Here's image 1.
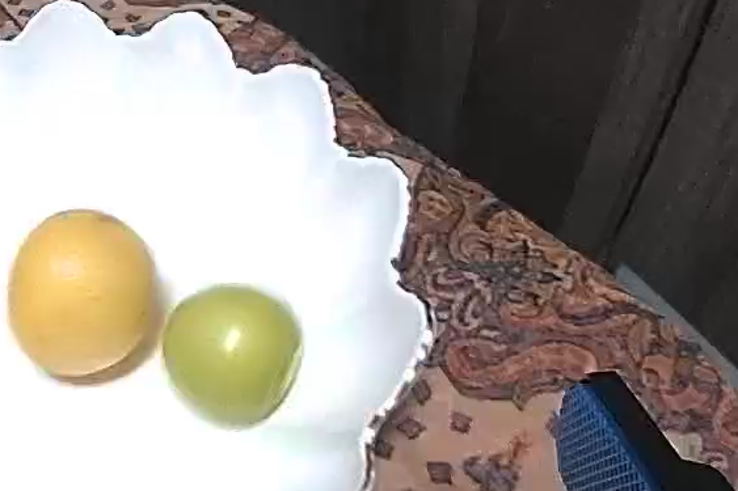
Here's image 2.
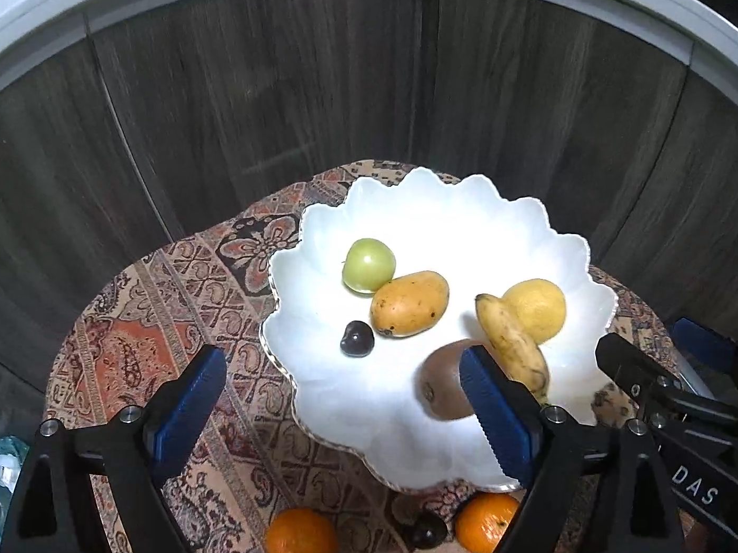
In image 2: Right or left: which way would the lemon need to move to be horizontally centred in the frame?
left

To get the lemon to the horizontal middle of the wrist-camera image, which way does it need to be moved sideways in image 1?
right

